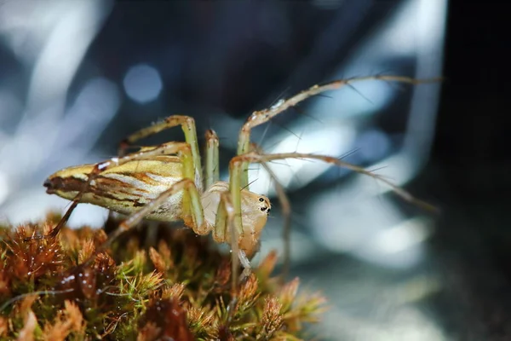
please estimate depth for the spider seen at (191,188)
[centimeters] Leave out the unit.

3.5

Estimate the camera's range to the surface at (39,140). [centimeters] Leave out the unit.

4.7

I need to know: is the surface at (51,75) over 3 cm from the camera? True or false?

True

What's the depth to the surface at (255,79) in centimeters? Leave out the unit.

4.9

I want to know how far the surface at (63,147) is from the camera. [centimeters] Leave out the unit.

4.7

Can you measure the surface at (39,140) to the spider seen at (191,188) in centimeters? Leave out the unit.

1.5

